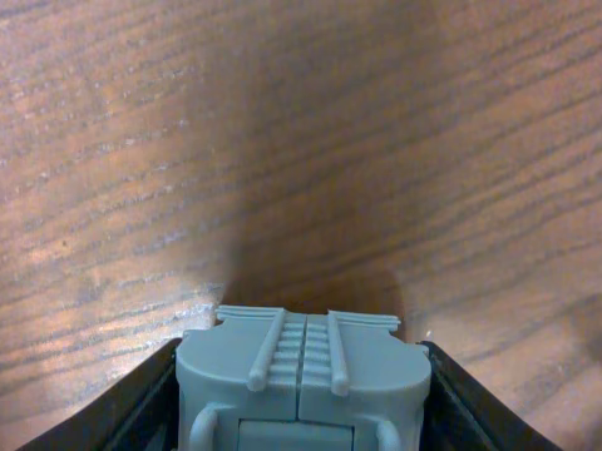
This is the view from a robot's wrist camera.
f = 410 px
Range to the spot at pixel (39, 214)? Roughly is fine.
0.13 metres
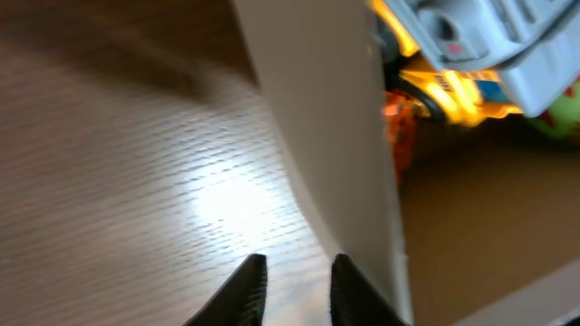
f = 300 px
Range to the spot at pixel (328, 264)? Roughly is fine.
0.19 metres
